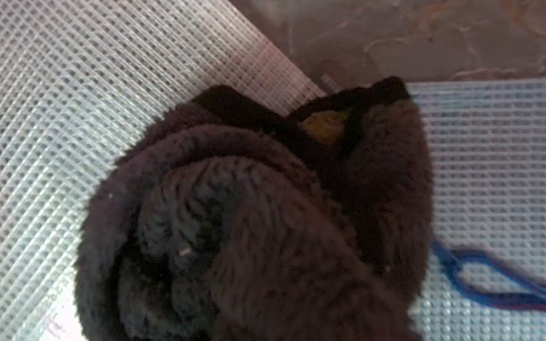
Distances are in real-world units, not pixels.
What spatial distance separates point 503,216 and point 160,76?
0.126 metres

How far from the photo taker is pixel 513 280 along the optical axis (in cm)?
12.2

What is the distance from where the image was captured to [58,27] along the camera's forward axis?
0.107 metres

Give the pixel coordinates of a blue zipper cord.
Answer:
[508,292]

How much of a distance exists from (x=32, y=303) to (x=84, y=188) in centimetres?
4.2

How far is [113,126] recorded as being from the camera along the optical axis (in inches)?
4.40

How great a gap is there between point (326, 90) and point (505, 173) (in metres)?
0.067

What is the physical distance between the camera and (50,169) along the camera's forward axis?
112mm

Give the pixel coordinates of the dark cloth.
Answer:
[252, 248]

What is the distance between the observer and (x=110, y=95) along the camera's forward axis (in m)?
0.111

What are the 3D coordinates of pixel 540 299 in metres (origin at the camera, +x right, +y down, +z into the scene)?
(0.090, 0.040, 0.122)

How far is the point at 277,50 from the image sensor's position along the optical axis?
11.3cm

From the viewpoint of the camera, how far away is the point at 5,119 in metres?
0.110

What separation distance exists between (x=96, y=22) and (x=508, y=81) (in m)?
0.144

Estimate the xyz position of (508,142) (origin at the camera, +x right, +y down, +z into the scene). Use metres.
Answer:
(0.080, -0.009, 0.118)

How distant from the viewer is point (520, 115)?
117 mm
